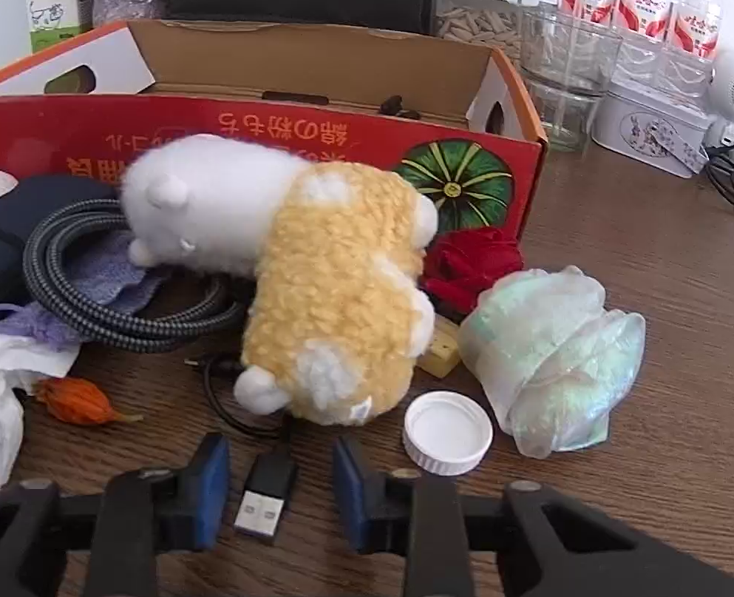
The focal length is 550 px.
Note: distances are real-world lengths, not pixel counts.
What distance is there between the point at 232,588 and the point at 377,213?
12.8 cm

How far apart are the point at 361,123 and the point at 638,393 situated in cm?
16.7

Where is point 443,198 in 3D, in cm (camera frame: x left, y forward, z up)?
(-3.6, 24.8, 4.5)

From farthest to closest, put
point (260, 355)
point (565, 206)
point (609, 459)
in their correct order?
point (565, 206) → point (609, 459) → point (260, 355)

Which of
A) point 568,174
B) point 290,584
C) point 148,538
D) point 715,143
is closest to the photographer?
point 148,538

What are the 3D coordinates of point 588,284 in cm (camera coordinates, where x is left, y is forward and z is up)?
(-7.4, 17.3, 0.5)

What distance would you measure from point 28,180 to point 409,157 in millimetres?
196

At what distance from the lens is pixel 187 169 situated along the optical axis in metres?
0.19

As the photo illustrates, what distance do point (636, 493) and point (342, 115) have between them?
192mm

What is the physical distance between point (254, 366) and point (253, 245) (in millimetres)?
51

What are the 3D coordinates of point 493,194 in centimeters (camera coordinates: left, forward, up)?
(-5.8, 24.4, 4.7)

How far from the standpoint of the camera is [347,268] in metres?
0.17

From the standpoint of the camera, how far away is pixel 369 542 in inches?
3.80

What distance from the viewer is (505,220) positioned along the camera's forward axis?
0.25 metres

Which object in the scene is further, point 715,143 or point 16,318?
point 715,143

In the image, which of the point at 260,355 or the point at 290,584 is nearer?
the point at 290,584

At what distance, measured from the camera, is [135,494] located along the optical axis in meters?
0.08

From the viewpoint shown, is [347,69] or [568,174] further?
[347,69]

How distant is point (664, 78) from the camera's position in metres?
0.48

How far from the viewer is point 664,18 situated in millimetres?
445

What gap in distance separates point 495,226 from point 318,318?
0.424 ft

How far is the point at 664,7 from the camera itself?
43.8cm

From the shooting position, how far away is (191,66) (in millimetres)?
443
